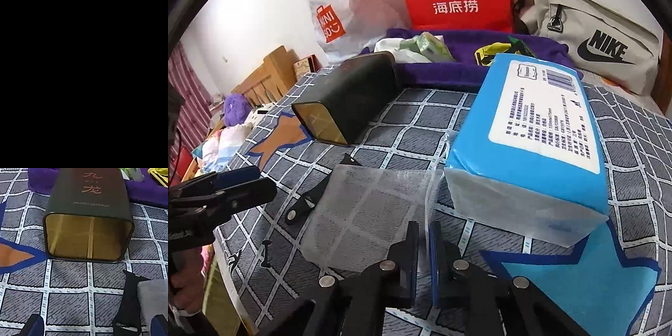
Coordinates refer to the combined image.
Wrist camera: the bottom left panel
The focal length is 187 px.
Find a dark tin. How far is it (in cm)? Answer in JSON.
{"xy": [90, 216], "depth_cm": 14.9}
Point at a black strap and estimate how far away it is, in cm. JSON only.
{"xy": [128, 319], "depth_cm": 16.5}
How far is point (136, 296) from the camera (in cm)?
18.1
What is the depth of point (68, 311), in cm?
16.1
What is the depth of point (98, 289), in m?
0.179
